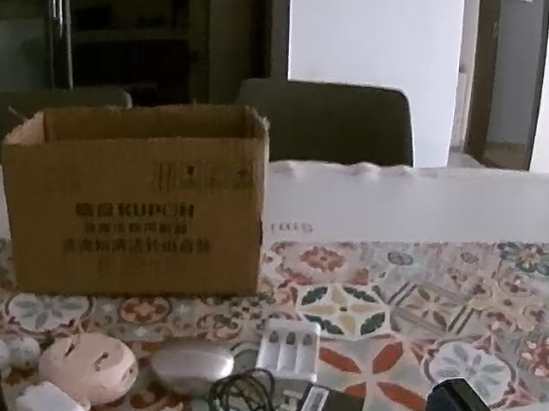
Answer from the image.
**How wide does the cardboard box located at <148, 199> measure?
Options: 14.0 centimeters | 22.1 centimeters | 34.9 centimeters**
22.1 centimeters

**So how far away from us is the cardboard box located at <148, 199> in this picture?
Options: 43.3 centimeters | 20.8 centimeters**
43.3 centimeters

